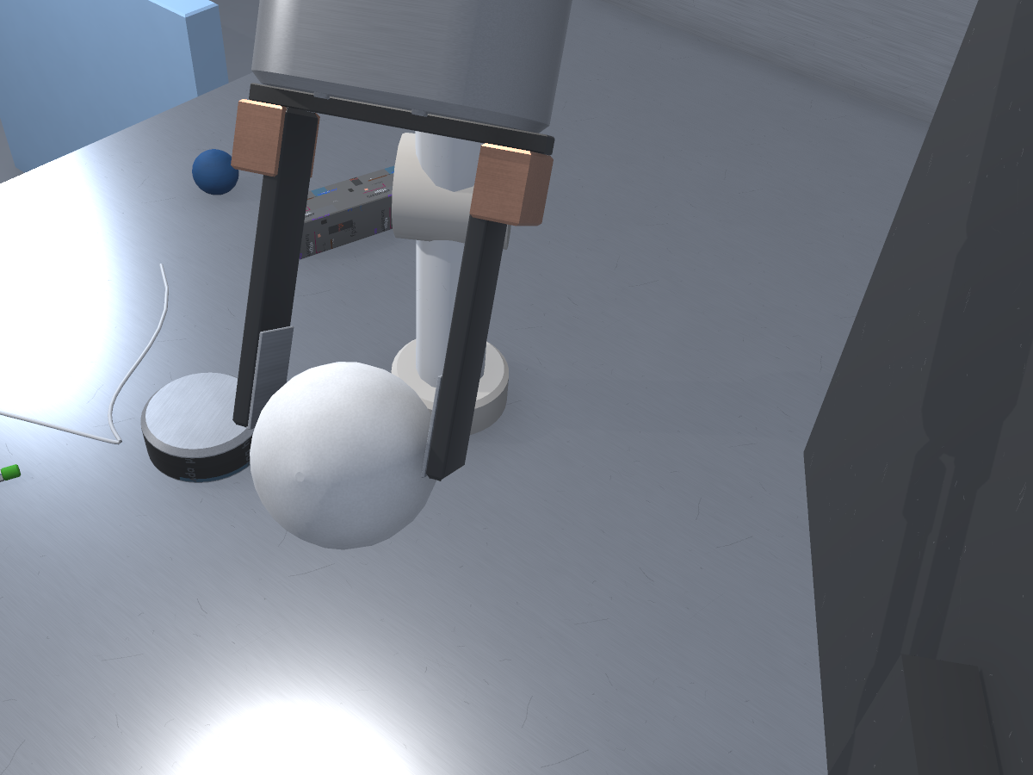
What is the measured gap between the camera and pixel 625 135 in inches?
44.18

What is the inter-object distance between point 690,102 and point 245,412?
36.90 inches

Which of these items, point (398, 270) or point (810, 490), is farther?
point (398, 270)

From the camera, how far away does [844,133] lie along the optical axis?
1158mm

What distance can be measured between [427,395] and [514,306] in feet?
0.55

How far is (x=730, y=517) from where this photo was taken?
0.74m

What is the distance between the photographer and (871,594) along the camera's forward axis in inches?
18.33

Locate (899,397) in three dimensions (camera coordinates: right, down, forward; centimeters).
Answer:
(17.4, 0.5, 46.9)

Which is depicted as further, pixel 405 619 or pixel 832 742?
pixel 405 619

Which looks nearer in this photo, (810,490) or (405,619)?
(810,490)

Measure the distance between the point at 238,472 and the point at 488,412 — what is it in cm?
18.6

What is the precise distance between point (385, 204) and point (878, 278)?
525mm

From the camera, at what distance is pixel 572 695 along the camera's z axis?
631mm

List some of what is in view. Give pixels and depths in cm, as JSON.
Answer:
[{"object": "ball", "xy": [342, 455], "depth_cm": 33.5}]

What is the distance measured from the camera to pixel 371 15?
310mm

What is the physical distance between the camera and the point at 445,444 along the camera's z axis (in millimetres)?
344

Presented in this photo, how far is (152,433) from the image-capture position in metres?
0.71

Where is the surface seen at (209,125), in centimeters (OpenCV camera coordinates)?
(-32.2, -27.5, 107.8)
